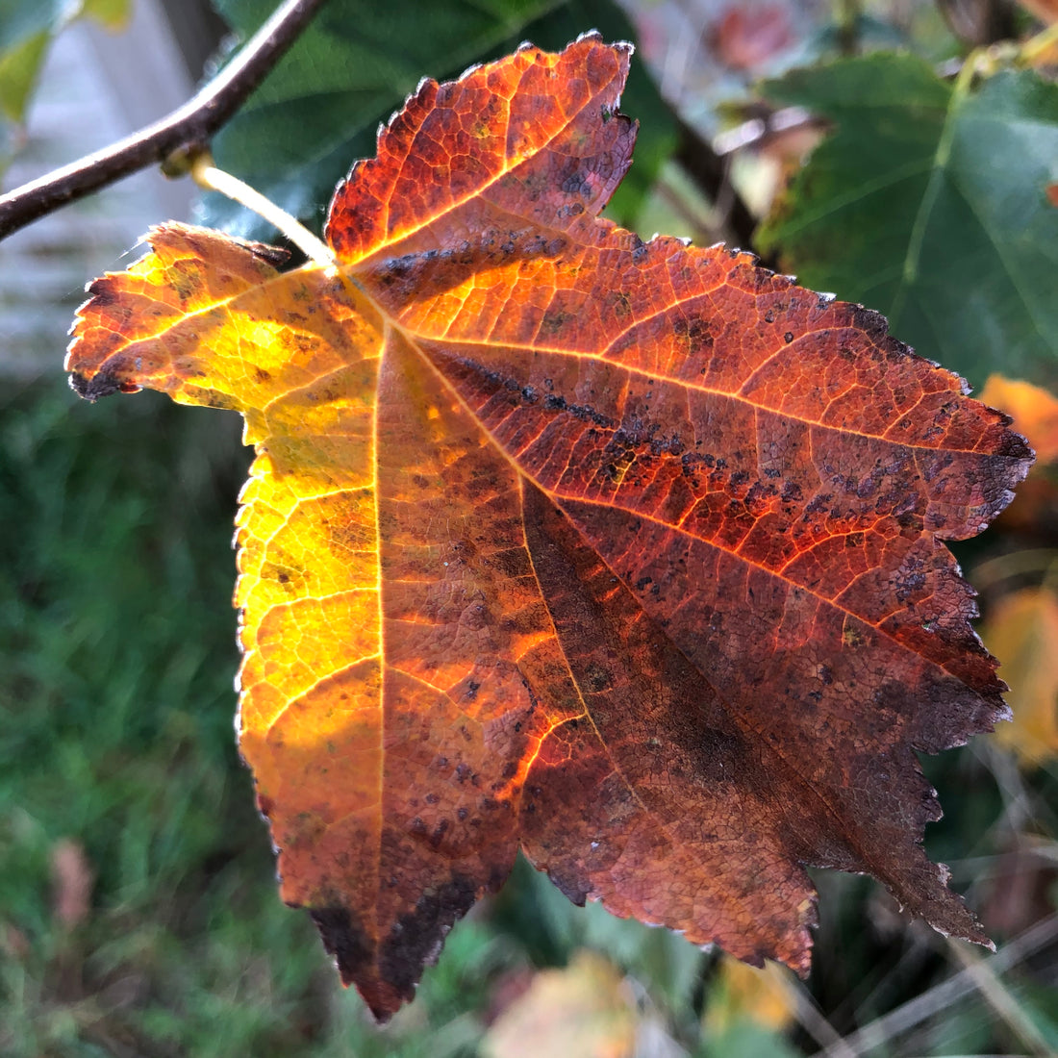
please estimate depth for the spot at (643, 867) That's 102mm.
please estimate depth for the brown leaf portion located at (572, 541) That's 104mm.
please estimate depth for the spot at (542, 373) That's 103mm.
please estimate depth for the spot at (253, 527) That's 101mm.
